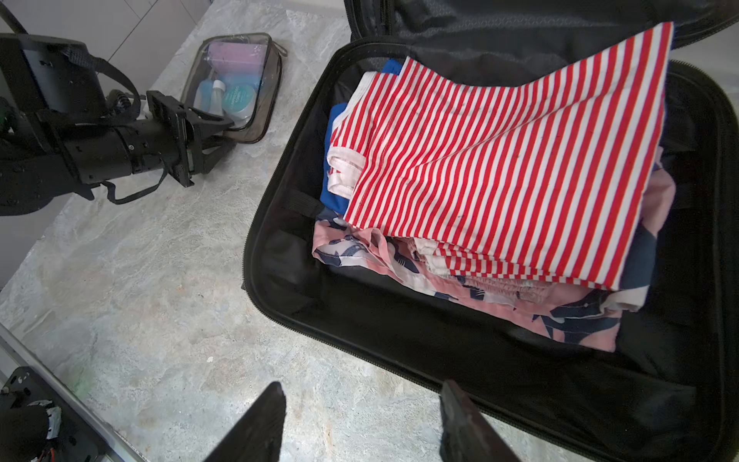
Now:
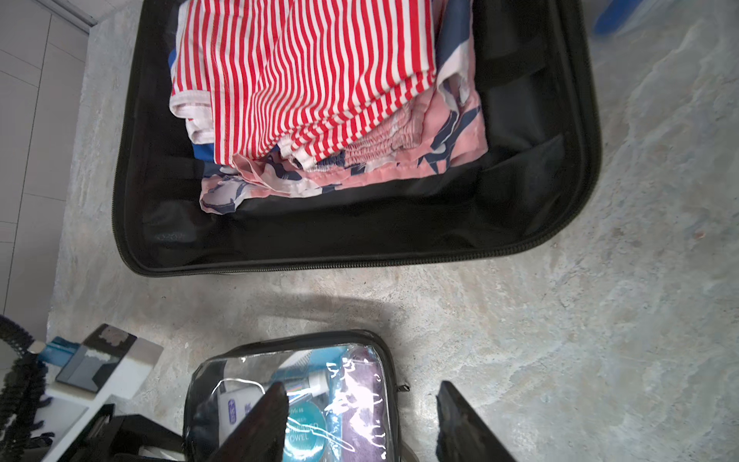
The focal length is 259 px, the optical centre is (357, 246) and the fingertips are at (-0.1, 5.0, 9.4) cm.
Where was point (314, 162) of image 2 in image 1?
[447, 273]
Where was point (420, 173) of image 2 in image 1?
[533, 328]
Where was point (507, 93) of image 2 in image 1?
[646, 322]
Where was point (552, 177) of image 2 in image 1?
[676, 415]
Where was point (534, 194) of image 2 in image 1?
[652, 417]
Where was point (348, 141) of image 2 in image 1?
[488, 275]
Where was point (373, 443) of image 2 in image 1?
out of view
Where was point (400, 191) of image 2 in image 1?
[502, 327]
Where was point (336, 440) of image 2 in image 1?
out of view
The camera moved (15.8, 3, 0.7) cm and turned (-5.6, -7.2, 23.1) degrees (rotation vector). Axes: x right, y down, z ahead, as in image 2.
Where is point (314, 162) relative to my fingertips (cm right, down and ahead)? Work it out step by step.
In image 1: (447, 273)
Lens distortion: small
With the camera's turn undone = (447, 273) rotated by (5.6, 7.2, -23.1) degrees = (483, 203)
Disparity in x = 483 - 314 = 169 px
Pixels from centre = 483 - 357 = 126 px
Depth = (focal length * move right - pixels from centre * move ahead) / disparity = (259 * 15.8 - 126 * 0.7) / 169 = (4092.2 - 88.2) / 169 = 4004 / 169 = 23.7 cm
Right of the camera ≈ -3.9 cm
Down from the camera ≈ -7.2 cm
Offset = (right, down, depth) - fingertips = (-3.9, -7.2, 23.7) - (-0.1, 5.0, 9.4) = (-3.8, -12.2, 14.3) cm
Between the fingers? no
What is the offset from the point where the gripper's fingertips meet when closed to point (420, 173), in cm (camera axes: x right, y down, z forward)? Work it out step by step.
In image 1: (533, 328)
Lens distortion: small
With the camera's turn undone = (533, 328) rotated by (5.6, 7.2, -23.1) degrees = (597, 220)
Disparity in x = 597 - 420 = 177 px
Pixels from centre = 597 - 357 = 240 px
Depth = (focal length * move right - pixels from centre * move ahead) / disparity = (259 * 15.8 - 240 * 0.7) / 177 = (4092.2 - 168) / 177 = 3924.2 / 177 = 22.2 cm
Right of the camera ≈ 5.5 cm
Down from the camera ≈ -5.8 cm
Offset = (right, down, depth) - fingertips = (5.5, -5.8, 22.2) - (-0.1, 5.0, 9.4) = (5.6, -10.8, 12.8) cm
Between the fingers? no
